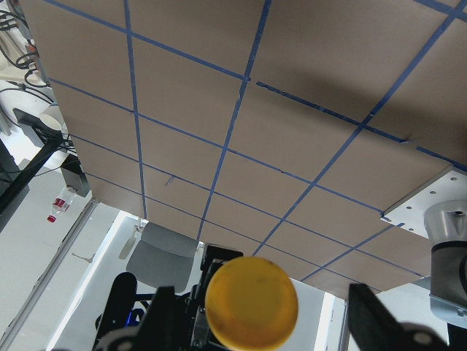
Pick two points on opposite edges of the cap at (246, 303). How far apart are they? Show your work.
Real size ≈ 4.1 cm
Edges: (204, 303), (298, 303)
Size in pixels = 298 - 204 = 94 px
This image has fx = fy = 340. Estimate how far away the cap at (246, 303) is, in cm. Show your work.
Depth = focal length × real size / size in pixels = 340 × 4.1 / 94 = 14.8 cm
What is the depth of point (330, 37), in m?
0.53
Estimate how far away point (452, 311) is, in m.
0.63
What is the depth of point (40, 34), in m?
0.73
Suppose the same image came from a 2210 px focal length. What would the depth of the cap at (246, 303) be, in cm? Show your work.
Depth = focal length × real size / size in pixels = 2210 × 4.1 / 94 = 96.4 cm
